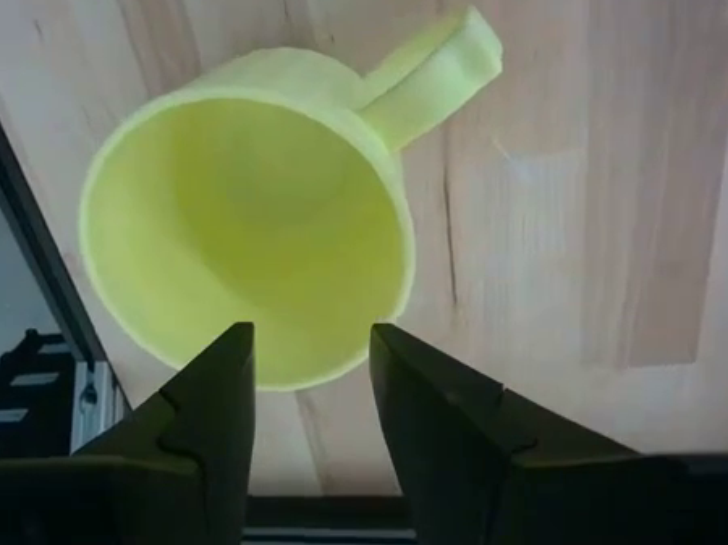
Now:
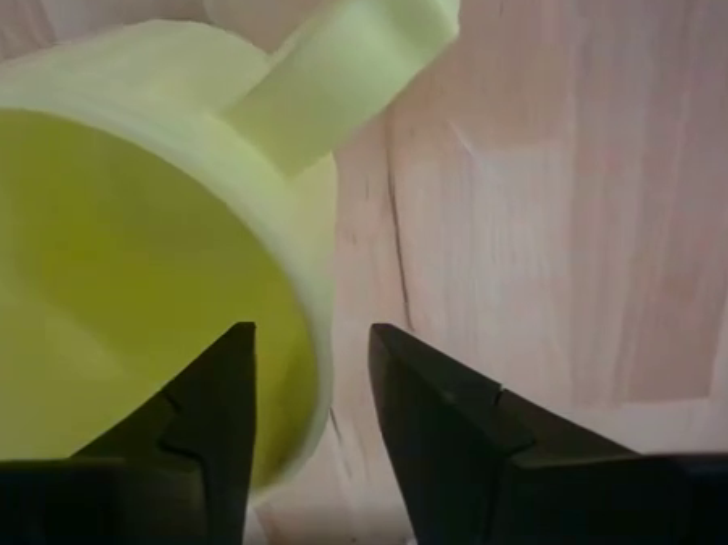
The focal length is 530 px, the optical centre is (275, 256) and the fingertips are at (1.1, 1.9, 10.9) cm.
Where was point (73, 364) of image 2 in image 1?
[213, 302]
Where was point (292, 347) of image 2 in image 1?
[389, 294]
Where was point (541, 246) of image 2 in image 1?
[560, 234]
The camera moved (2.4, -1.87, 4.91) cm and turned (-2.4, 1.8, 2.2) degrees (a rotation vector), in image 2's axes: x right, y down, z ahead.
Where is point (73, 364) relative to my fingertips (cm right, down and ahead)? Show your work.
Match in image 1: (213, 302)
Lens distortion: small
Without the rotation = (213, 302) rotated by (2.4, -1.8, -2.2) degrees = (198, 283)
Shift in x = 198 - 73 = 125 px
Pixels from centre = 198 - 275 = -77 px
Depth = (focal length * move right - pixels from centre * move ahead) / shift = (530 * 2.4 - (-77) * 4.91) / 125 = (1272 - (-378.07)) / 125 = 1650.07 / 125 = 13.2 cm
Right of the camera = (x - centre x) * depth / focal length = (73 - 275) * 13.2 / 530 = -5.0 cm
Down from the camera = (y - centre y) * depth / focal length = (364 - 256) * 13.2 / 530 = 2.7 cm
Offset = (right, down, depth) - fingertips = (-5.0, 2.7, 13.2) - (1.1, 1.9, 10.9) = (-6.1, 0.8, 2.3) cm
Is that point where the fingertips would close? no
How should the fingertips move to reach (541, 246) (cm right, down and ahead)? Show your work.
Match in image 1: (560, 234)
Lens distortion: small
Without the rotation = (560, 234) rotated by (2.4, -1.8, -2.2) degrees = (538, 202)
Shift in y = 202 - 246 = -44 px
Pixels from centre = 202 - 256 = -54 px
Depth = (focal length * move down - pixels from centre * move ahead) / shift = (530 * (-1.87) - (-54) * 4.91) / (-44) = (-991.1 - (-265.14)) / (-44) = -725.96 / (-44) = 16.5 cm
Right of the camera = (x - centre x) * depth / focal length = (541 - 275) * 16.5 / 530 = 8.3 cm
Down from the camera = (y - centre y) * depth / focal length = (246 - 256) * 16.5 / 530 = -0.3 cm
Offset = (right, down, depth) - fingertips = (8.3, -0.3, 16.5) - (1.1, 1.9, 10.9) = (7.2, -2.2, 5.6) cm
Is that point where the fingertips would close? no
